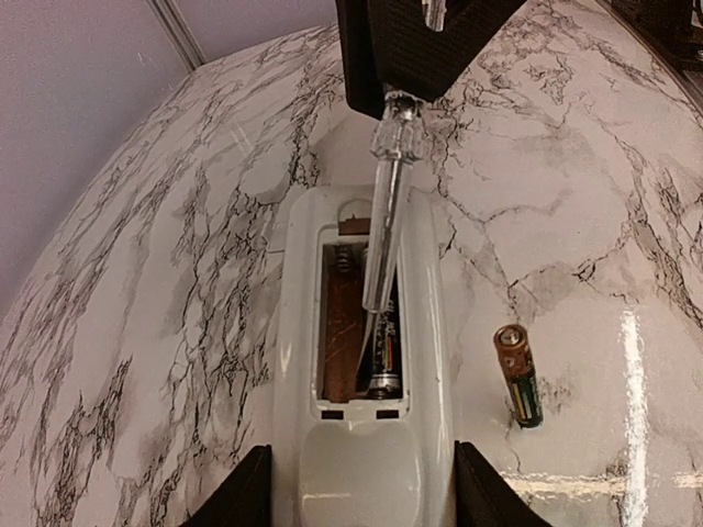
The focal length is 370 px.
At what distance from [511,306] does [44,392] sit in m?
0.337

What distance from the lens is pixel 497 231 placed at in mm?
176

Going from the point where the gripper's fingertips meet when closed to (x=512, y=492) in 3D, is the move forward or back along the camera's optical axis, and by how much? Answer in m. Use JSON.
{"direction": "back", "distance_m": 0.029}

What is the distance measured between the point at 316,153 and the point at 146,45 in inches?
22.10

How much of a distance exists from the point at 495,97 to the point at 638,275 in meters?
0.173

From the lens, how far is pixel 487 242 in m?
0.175

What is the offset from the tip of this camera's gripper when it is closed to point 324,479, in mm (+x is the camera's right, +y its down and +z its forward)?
(-9, -4, -14)

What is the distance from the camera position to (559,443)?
0.370 ft

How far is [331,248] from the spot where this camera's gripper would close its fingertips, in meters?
0.063

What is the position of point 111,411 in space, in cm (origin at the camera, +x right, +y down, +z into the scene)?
(-15.3, 8.7, 18.4)

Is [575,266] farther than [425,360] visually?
Yes

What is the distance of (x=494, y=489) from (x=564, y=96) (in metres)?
0.268

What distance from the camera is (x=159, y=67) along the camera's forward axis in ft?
1.862

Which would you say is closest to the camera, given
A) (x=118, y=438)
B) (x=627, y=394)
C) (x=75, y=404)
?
(x=627, y=394)

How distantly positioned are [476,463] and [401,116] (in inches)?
3.22

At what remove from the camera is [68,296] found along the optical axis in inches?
10.94

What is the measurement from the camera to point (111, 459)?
6.45 inches

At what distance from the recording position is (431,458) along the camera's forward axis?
81 millimetres

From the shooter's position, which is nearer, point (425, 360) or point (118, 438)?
point (425, 360)

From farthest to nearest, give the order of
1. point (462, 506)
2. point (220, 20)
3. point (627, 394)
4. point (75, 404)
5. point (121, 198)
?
point (220, 20)
point (121, 198)
point (75, 404)
point (627, 394)
point (462, 506)

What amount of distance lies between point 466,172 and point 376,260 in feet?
0.465

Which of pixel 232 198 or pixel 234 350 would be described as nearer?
pixel 234 350

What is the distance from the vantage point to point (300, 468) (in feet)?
0.264

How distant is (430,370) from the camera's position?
92 millimetres

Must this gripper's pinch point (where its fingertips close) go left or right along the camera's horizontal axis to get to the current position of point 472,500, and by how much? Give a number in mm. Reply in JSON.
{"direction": "right", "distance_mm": 25}

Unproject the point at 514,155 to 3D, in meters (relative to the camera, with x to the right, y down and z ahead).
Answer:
(0.095, -0.070, 0.204)

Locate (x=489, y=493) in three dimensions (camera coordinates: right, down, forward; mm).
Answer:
(27, 46, 65)
